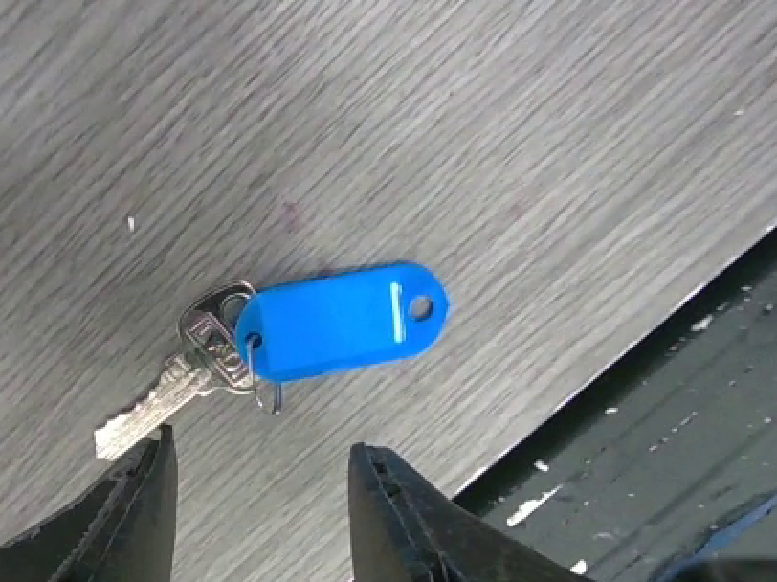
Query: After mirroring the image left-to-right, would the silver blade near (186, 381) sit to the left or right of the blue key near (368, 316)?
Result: Right.
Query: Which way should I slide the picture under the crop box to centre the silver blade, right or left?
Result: Right.
